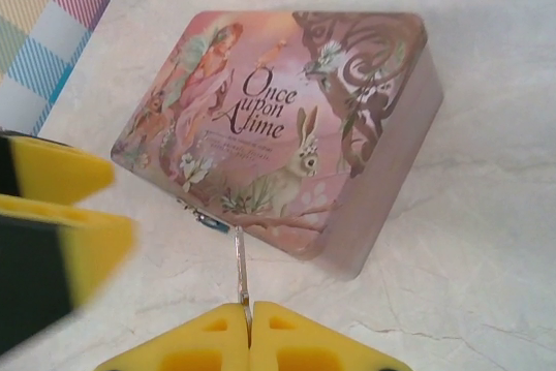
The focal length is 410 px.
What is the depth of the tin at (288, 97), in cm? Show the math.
True size ≈ 17.8 cm
Edge pixels: (229, 224), (330, 11)
Size in pixels = sqrt((330 - 229)^2 + (224 - 11)^2) = 236 px
Distance from the camera = focal length * true size / size in pixels = 410 * 17.8 / 236 = 30.9 cm
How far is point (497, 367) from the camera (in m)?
0.233
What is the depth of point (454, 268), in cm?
26.7
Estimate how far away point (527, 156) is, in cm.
27.0
